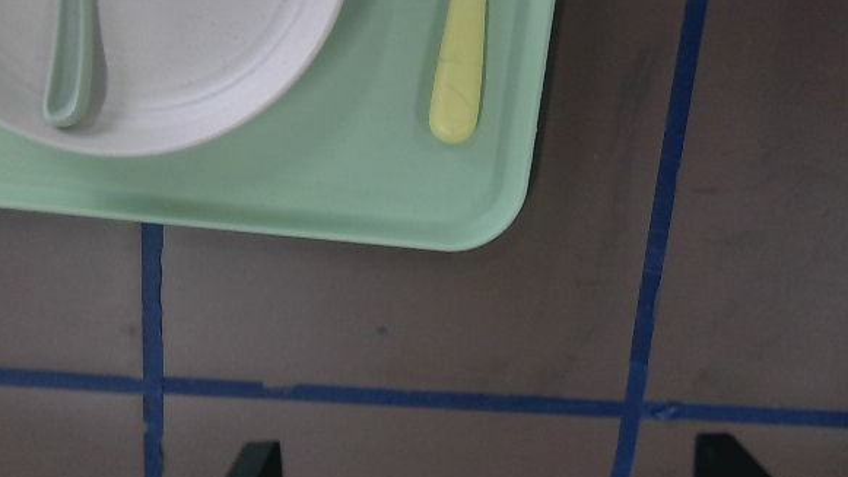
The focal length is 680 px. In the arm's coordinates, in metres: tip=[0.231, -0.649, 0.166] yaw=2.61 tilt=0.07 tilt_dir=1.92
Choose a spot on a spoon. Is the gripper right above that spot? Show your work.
Spoon: at (470, 10)
Where the gripper would land: (442, 277)
Gap right in the image ≈ 0.015 m
Gap up in the image ≈ 0.122 m
Image right, in the arm's axes = (cos(yaw), sin(yaw)) = (cos(2.61), sin(2.61)) = (-0.862, 0.507)
Image up, in the arm's axes = (-sin(yaw), cos(yaw)) = (-0.507, -0.862)
Move = gap right × image right + gap up × image up = 0.015 × (-0.862, 0.507) + 0.122 × (-0.507, -0.862) = (-0.075, -0.098) m
New position = tip + move = (0.231, -0.649) + (-0.075, -0.098) = (0.156, -0.747) m
Distance to move = √((-0.075)² + (-0.098)²) = 0.123 m
Lined up (within 0.02 m)? 0.123 ≥ 0.02, so no
